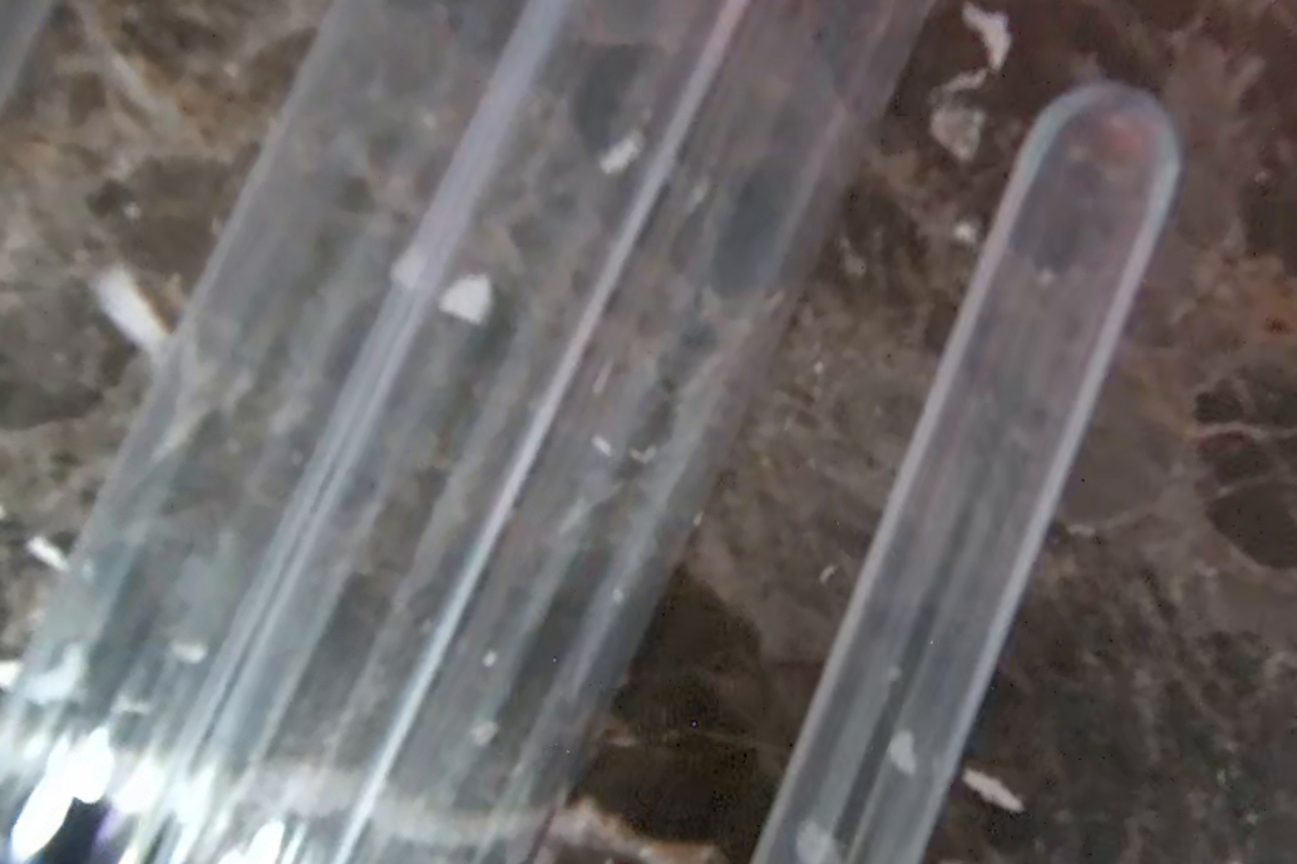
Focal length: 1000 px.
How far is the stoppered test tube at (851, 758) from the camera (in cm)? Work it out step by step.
True size ≈ 1.6 cm
Edge pixels: (799, 738), (945, 794)
Apparent size = sqrt((945 - 799)^2 + (794 - 738)^2) = 156 px
Depth = focal length * true size / apparent size = 1000 * 1.6 / 156 = 10.3 cm
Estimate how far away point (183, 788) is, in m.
0.095
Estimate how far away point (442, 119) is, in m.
0.090
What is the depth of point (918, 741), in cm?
10.1
